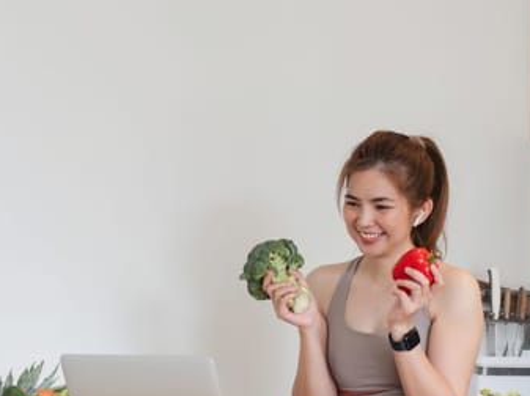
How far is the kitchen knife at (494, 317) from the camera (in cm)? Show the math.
Opposite edges: (493, 267), (493, 356)
Actual size parallel to the image plane ≈ 26.1 cm
Apparent size = 356 - 267 = 89 px
Focal length ≈ 1430 px
Depth = focal length × actual size / apparent size = 1430 × 26.1 / 89 = 419.4 cm
